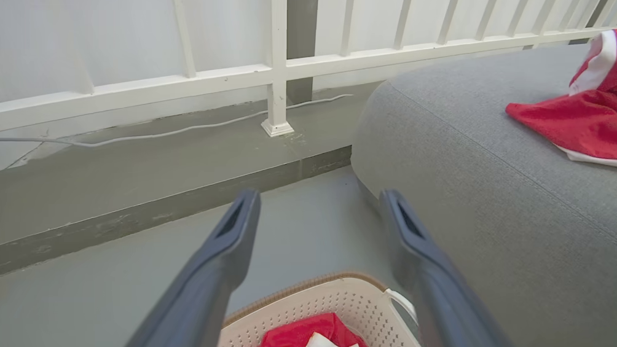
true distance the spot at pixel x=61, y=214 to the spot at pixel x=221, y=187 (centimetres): 31.7
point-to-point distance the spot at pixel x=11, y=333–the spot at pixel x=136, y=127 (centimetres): 54.0
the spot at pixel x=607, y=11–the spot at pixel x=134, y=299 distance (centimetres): 236.3
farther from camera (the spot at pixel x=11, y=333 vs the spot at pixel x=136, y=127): spot at pixel x=136, y=127
